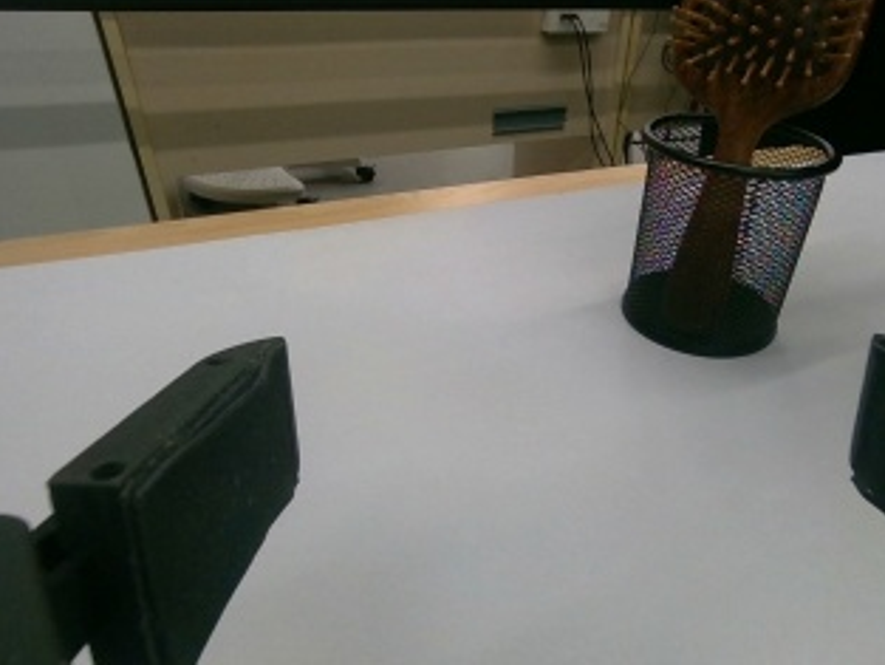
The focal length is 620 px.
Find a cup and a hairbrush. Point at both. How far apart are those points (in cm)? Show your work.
Cup: at (773, 185), depth ≈ 26.0 cm
Hairbrush: at (767, 38), depth ≈ 26.6 cm
Difference across the image ≈ 6.6 cm
Depth difference = 26.6 − 26.0 = 0.6 cm
Distance = √(difference across the image² + depth difference²) = √(6.6² + 0.6²) = 6.6 cm
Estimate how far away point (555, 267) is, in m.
0.384
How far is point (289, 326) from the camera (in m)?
0.313
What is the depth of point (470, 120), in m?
1.524
